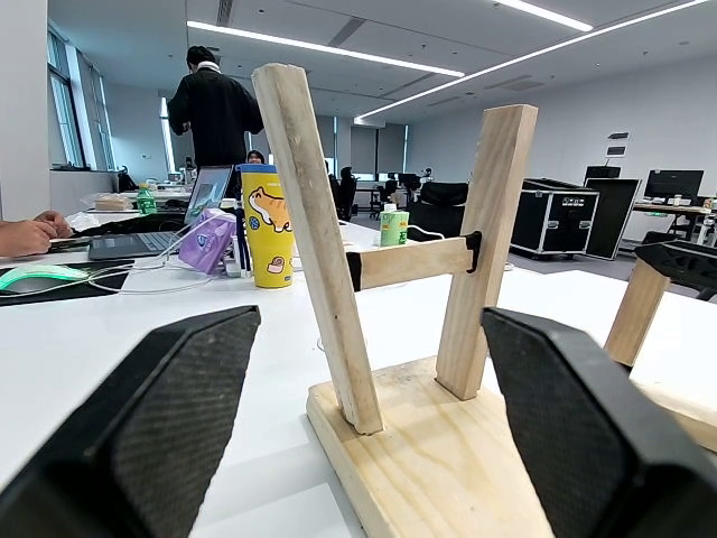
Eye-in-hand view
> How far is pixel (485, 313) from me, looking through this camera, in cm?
It's roughly 9.4 cm from the lens.
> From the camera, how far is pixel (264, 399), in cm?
The depth is 29.3 cm.
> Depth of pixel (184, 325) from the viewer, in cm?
It's 7.2 cm away.
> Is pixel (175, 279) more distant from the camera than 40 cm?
yep
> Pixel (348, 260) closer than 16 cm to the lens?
nope
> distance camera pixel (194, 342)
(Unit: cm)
Estimated at 6.8 cm.
